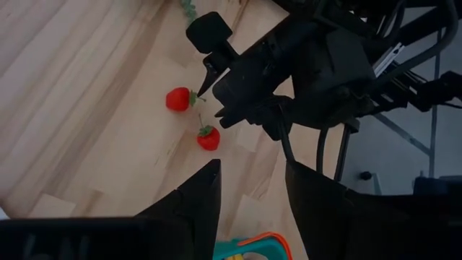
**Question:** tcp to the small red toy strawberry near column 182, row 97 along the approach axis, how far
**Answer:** About 10.9 in

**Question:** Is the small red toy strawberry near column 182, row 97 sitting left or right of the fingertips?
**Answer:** Left

